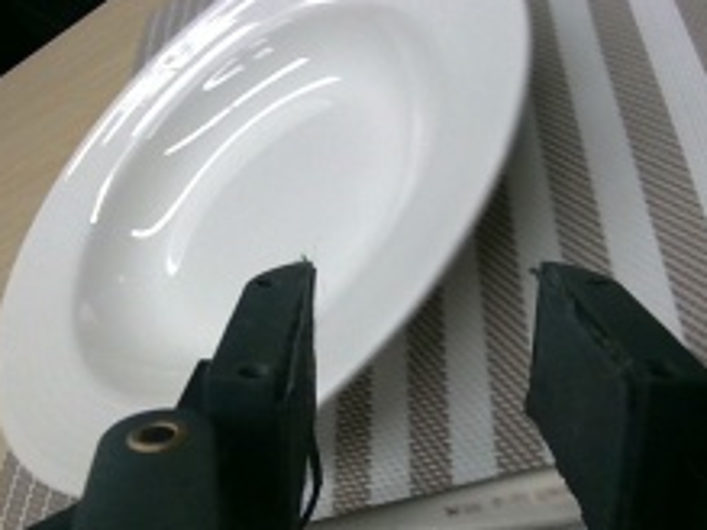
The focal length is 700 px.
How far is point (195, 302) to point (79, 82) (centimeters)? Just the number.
28.9

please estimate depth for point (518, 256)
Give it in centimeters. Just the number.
18.5

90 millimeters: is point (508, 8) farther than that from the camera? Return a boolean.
True

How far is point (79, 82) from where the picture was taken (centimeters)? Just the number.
47.2

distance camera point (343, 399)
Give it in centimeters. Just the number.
19.3

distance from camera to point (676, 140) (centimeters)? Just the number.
17.5

